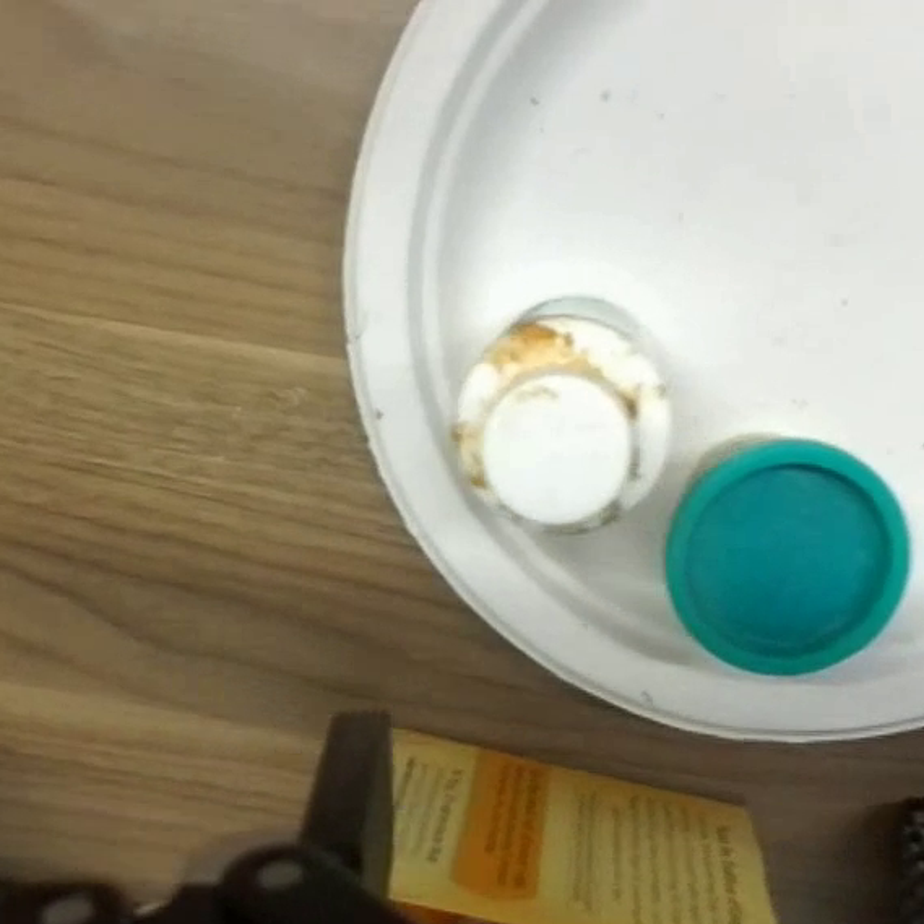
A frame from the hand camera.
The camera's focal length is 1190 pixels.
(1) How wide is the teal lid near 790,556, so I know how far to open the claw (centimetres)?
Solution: around 5.1cm
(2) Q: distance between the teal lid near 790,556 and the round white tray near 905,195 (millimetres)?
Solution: around 92mm
